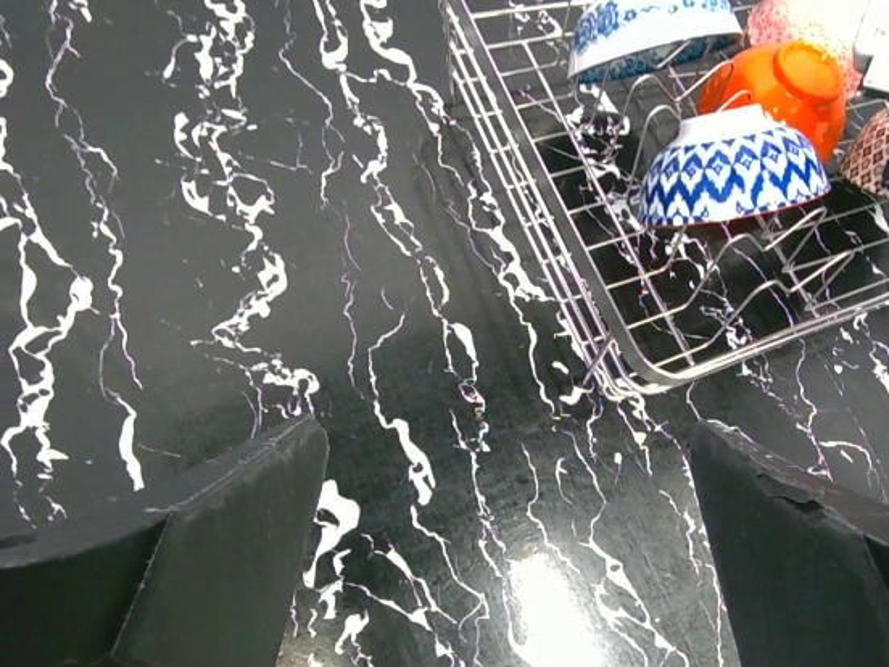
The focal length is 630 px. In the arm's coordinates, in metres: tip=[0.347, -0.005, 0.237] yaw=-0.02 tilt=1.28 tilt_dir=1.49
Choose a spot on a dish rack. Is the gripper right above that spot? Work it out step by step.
Dish rack: at (664, 308)
Going straight down, the gripper lands at: (433, 543)
Offset right in the picture ≈ 0.150 m
Offset up in the picture ≈ 0.163 m
Picture right, in the arm's axes = (cos(yaw), sin(yaw)) = (cos(-0.02), sin(-0.02)) = (1.000, -0.020)
Picture up, in the arm's axes = (-sin(yaw), cos(yaw)) = (0.020, 1.000)
Move = offset right × picture right + offset up × picture up = 0.150 × (1.000, -0.020) + 0.163 × (0.020, 1.000) = (0.153, 0.160) m
Goal = tip + move = (0.347, -0.005) + (0.153, 0.160) = (0.500, 0.155) m
Distance to move = √(0.153² + 0.160²) = 0.221 m
Lined up (within 0.02 m)? 0.221 ≥ 0.02, so no
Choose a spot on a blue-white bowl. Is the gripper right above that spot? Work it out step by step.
Blue-white bowl: at (735, 163)
Going straight down, the gripper lands at: (433, 543)
Offset right in the picture ≈ 0.144 m
Offset up in the picture ≈ 0.195 m
Picture right, in the arm's axes = (cos(yaw), sin(yaw)) = (cos(-0.02), sin(-0.02)) = (1.000, -0.020)
Picture up, in the arm's axes = (-sin(yaw), cos(yaw)) = (0.020, 1.000)
Move = offset right × picture right + offset up × picture up = 0.144 × (1.000, -0.020) + 0.195 × (0.020, 1.000) = (0.148, 0.192) m
Goal = tip + move = (0.347, -0.005) + (0.148, 0.192) = (0.495, 0.187) m
Distance to move = √(0.148² + 0.192²) = 0.242 m
Lined up (within 0.02 m)? 0.242 ≥ 0.02, so no
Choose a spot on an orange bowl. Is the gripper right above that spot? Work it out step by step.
Orange bowl: at (796, 81)
Going straight down, the gripper lands at: (433, 543)
Offset right in the picture ≈ 0.198 m
Offset up in the picture ≈ 0.270 m
Picture right, in the arm's axes = (cos(yaw), sin(yaw)) = (cos(-0.02), sin(-0.02)) = (1.000, -0.020)
Picture up, in the arm's axes = (-sin(yaw), cos(yaw)) = (0.020, 1.000)
Move = offset right × picture right + offset up × picture up = 0.198 × (1.000, -0.020) + 0.270 × (0.020, 1.000) = (0.203, 0.266) m
Goal = tip + move = (0.347, -0.005) + (0.203, 0.266) = (0.550, 0.261) m
Distance to move = √(0.203² + 0.266²) = 0.335 m
Lined up (within 0.02 m)? 0.335 ≥ 0.02, so no
